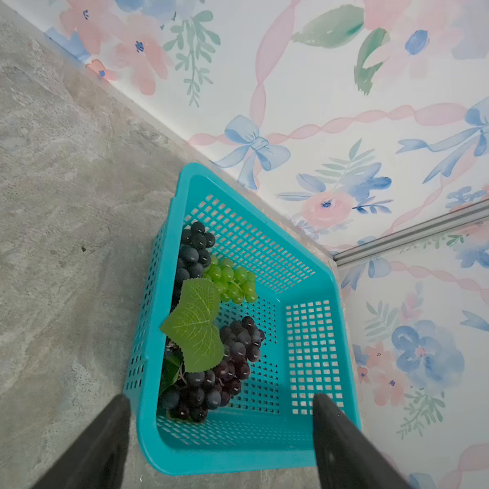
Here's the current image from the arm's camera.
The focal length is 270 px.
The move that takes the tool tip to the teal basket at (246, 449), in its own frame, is 20 mm right, 157 mm down and 73 mm forward.
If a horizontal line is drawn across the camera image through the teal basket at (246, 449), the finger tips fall above it.
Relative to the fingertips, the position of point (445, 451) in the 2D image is lower.
